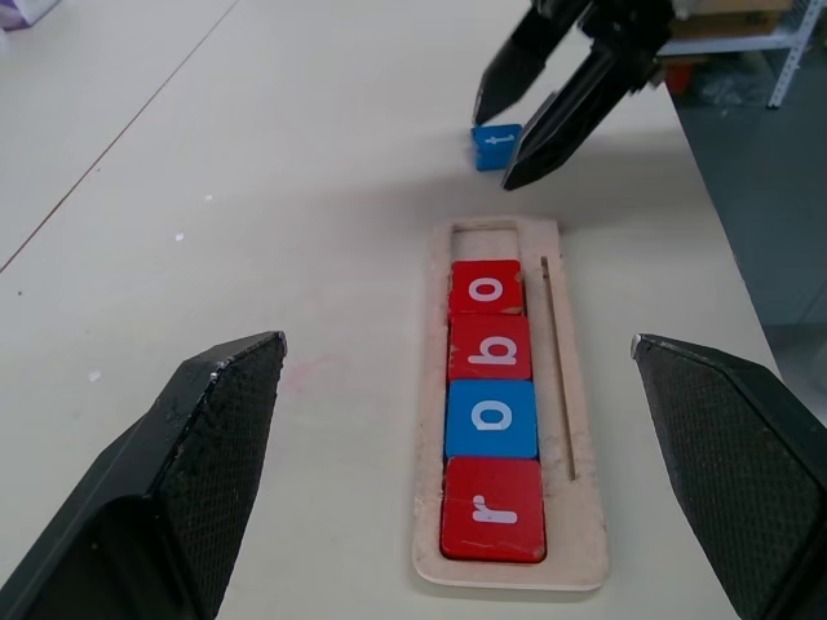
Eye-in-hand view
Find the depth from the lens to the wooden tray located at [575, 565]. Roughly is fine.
Estimated at 6 inches.

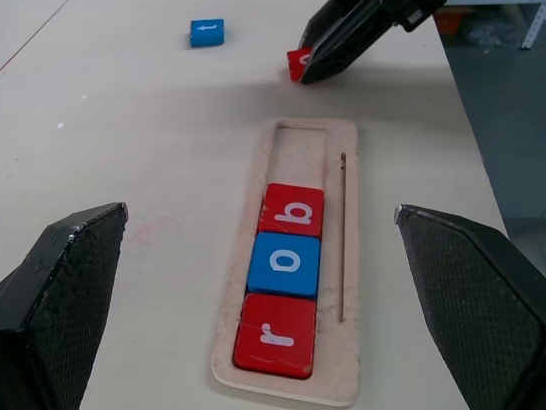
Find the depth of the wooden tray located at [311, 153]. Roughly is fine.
Estimated at 9 inches.

